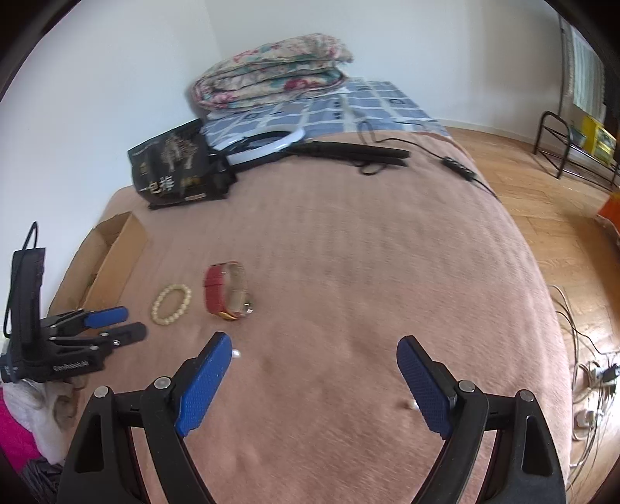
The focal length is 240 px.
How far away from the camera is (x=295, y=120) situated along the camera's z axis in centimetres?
67.3

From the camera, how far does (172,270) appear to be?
300mm

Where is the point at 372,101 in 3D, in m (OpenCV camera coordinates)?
(0.237, -0.652, 0.739)

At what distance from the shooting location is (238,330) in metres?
0.226

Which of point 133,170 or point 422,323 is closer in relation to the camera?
point 422,323

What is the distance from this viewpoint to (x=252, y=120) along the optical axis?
749 mm

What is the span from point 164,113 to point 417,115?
1.001 m

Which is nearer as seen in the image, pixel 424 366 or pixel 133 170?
pixel 424 366

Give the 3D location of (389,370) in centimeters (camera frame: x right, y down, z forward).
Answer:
(6.5, 8.5, 17.8)

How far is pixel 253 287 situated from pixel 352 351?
0.127m

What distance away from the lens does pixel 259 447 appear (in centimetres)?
15.4

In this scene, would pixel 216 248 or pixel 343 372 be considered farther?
pixel 216 248

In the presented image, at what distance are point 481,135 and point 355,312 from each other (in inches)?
69.45

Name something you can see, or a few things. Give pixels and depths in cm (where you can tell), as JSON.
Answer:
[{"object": "folded quilt", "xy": [271, 69], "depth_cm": 77.2}, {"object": "ring light", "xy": [267, 145]}, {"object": "small earring", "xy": [237, 353]}, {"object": "bracelet", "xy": [171, 304]}]

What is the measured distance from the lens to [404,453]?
0.434 feet

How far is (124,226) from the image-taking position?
297 mm

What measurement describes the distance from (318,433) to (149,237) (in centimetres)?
42.1

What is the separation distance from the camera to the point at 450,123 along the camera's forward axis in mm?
1222
